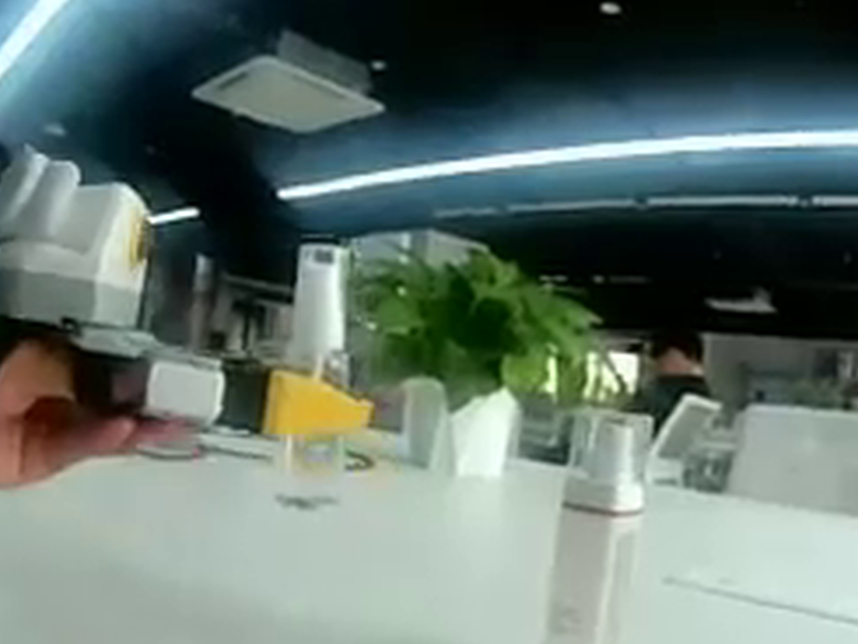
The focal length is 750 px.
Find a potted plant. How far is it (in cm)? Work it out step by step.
Pixel: (478, 330)
Opposite edges: (377, 370), (587, 357)
Apparent size = √((587 - 377)² + (370 - 357)²) = 210 px
Physical size ≈ 28.5 cm
Distance from the camera = focal length · physical size / apparent size = 750 · 28.5 / 210 = 101.8 cm
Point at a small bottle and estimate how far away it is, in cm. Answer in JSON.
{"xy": [600, 509], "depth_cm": 29.2}
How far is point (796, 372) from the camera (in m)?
5.429
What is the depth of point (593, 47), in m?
3.451
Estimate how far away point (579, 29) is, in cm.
331.5
